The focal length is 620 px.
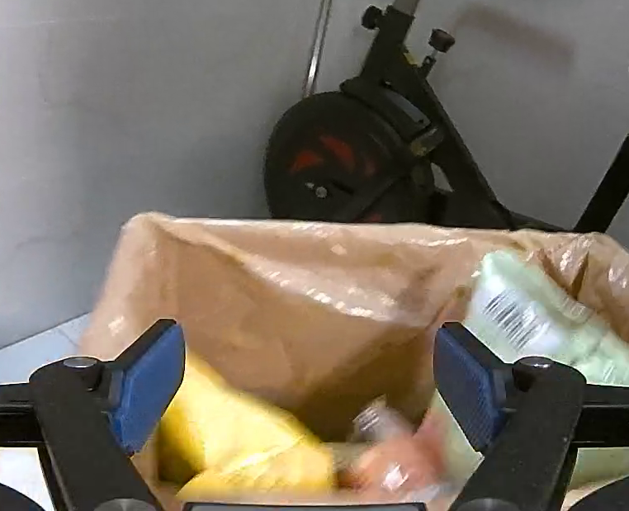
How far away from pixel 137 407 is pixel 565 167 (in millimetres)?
1425

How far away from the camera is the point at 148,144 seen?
1326 mm

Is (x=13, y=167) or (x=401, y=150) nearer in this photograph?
(x=13, y=167)

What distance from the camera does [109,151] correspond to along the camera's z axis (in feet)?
4.095

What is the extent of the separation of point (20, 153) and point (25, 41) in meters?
0.213

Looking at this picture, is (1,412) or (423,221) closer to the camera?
(1,412)

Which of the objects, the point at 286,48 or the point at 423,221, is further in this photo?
the point at 286,48

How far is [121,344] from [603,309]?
0.929ft

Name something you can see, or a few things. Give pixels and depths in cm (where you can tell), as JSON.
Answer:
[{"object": "blurred orange-pink packet", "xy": [393, 453]}, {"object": "barcode", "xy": [527, 321]}, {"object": "glossy yellow packet", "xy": [236, 440]}, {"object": "cardboard box", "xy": [286, 288], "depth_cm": 34.5}]

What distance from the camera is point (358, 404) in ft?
1.276

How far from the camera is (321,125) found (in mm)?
1429

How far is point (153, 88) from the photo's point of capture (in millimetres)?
1272

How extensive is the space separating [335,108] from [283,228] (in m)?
1.098

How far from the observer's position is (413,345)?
369mm

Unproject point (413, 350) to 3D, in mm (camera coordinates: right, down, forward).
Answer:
(60, 58, 371)

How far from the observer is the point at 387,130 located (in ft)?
4.313

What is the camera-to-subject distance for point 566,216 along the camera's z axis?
1.389m

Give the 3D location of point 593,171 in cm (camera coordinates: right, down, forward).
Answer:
(64.9, -18.2, 132.0)
